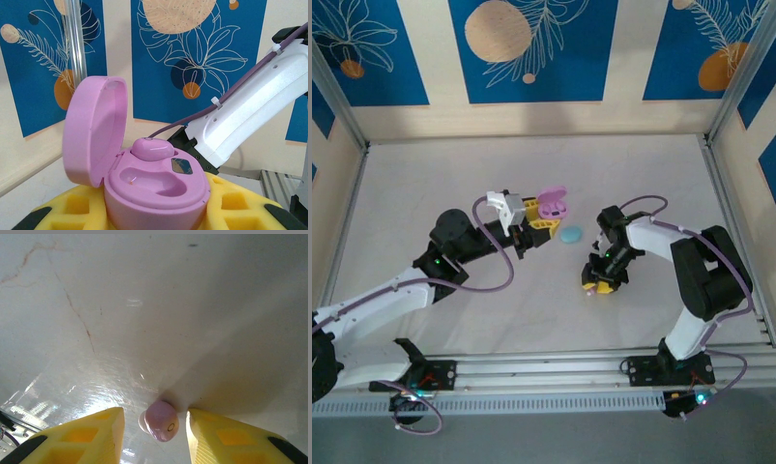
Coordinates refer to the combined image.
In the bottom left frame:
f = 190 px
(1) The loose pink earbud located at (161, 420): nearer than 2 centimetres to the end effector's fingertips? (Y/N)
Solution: Y.
